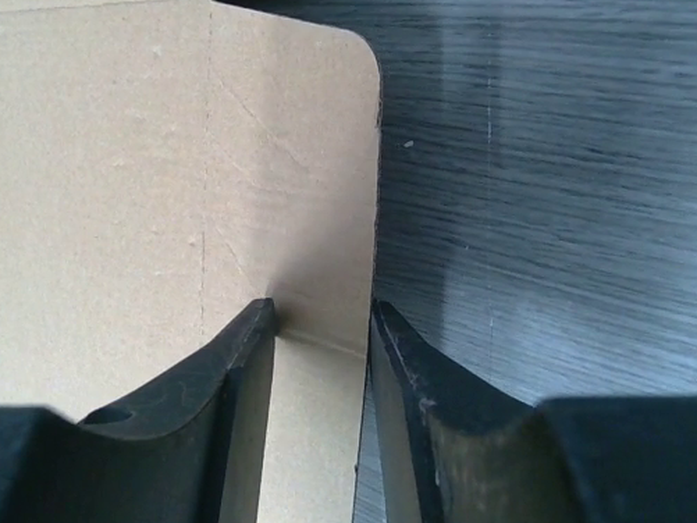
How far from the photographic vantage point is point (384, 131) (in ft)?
0.492

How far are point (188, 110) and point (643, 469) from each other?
0.505ft

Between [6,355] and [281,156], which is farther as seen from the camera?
[6,355]

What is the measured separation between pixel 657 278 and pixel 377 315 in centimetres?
6.6

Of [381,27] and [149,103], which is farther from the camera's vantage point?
[149,103]

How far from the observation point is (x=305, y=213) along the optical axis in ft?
0.484

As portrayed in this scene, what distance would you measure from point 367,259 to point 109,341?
0.116 metres

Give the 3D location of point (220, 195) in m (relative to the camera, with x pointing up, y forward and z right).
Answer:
(0.020, 0.160, -0.038)

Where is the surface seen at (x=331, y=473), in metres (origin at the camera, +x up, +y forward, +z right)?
(-0.063, 0.163, -0.005)

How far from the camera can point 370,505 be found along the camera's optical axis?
0.194 meters

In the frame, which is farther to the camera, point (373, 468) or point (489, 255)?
point (373, 468)

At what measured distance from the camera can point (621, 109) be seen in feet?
0.392

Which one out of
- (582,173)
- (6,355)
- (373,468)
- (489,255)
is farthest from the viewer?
(6,355)

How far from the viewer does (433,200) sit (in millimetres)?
152

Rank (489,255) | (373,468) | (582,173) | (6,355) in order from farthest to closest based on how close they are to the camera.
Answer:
(6,355) > (373,468) > (489,255) > (582,173)

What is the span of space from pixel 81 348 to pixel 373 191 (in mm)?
143

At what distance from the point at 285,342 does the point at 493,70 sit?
92 mm

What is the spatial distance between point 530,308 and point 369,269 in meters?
0.046

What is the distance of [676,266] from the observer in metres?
0.128

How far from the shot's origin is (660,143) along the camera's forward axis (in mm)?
119

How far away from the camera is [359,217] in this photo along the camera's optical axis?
142mm

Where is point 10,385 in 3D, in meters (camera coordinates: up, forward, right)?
(-0.057, 0.242, -0.153)

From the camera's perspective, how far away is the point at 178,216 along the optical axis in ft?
0.561
